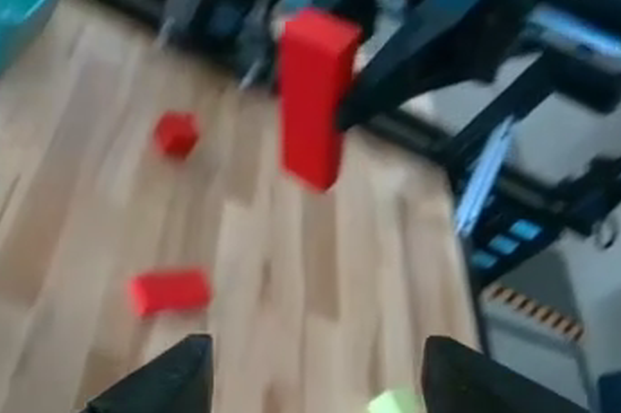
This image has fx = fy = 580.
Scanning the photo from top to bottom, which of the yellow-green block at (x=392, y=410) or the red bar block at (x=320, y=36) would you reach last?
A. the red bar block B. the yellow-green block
B
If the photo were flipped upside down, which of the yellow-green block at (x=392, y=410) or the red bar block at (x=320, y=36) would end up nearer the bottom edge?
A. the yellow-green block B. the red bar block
B
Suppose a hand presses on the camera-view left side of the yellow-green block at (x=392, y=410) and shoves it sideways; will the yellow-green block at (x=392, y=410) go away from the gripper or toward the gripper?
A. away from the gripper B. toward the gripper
A
